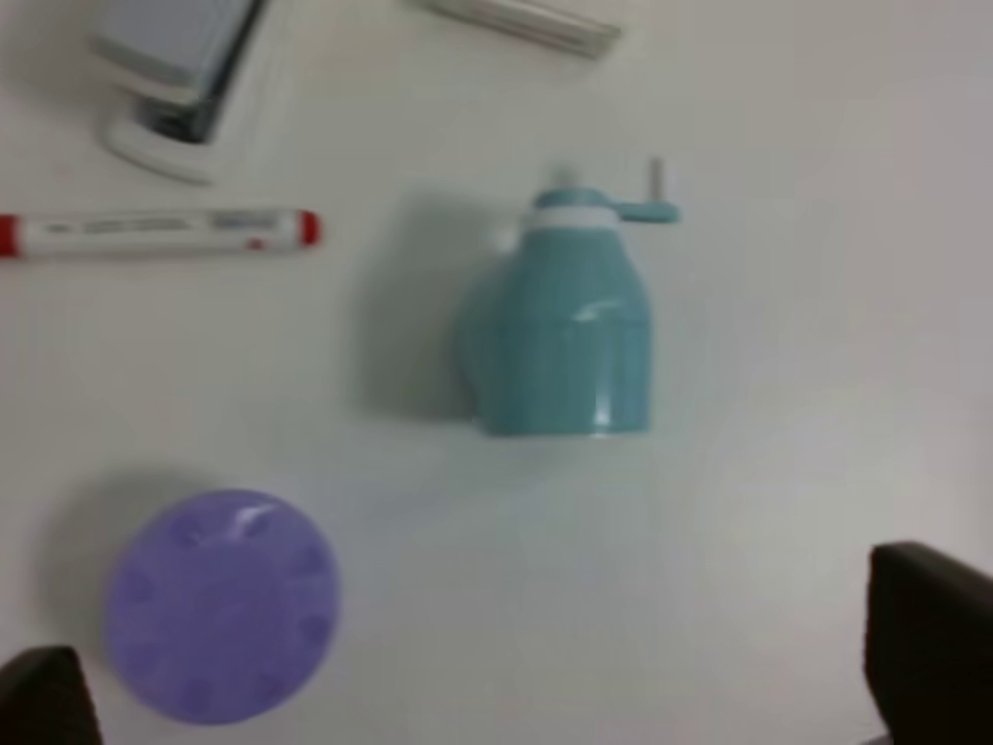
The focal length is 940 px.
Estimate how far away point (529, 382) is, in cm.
32.2
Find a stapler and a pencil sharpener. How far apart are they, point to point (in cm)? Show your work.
Stapler: pixel (186, 72), depth ~ 31.2 cm
Pencil sharpener: pixel (567, 334), depth ~ 31.9 cm
Offset across the image ~ 15.2 cm
Depth offset = 31.9 - 31.2 = 0.7 cm
Distance = sqrt(offset across the image**2 + depth offset**2) = sqrt(15.2**2 + 0.7**2) = 15.2 cm
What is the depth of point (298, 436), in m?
0.38
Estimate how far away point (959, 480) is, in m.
0.42
